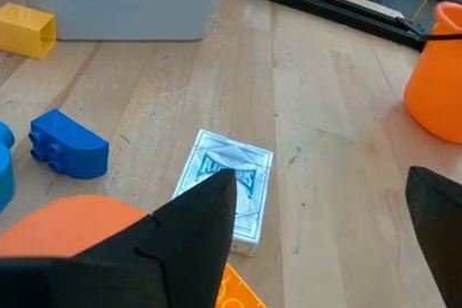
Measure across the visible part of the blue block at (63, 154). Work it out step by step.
Actual size ≈ 3.8 cm
Edge pixels: (53, 170), (82, 126)
Size in the image = √((82 - 53)² + (170 - 126)²) = 53 px
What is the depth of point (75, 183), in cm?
25.1
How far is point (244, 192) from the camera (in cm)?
27.3
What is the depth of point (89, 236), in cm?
15.0
